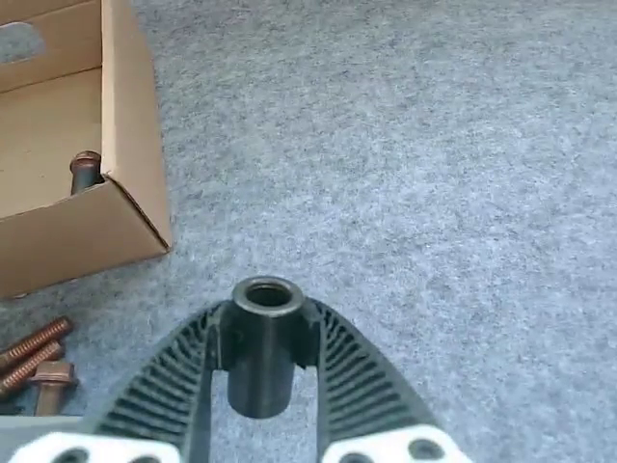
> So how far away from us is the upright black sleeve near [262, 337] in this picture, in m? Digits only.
0.111
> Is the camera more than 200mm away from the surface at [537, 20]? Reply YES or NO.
YES
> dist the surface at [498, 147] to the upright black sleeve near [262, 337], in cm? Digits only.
19.4
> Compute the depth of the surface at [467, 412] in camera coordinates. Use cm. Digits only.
17.9
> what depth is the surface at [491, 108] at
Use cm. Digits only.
26.1
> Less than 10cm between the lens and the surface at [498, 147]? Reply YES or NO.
NO
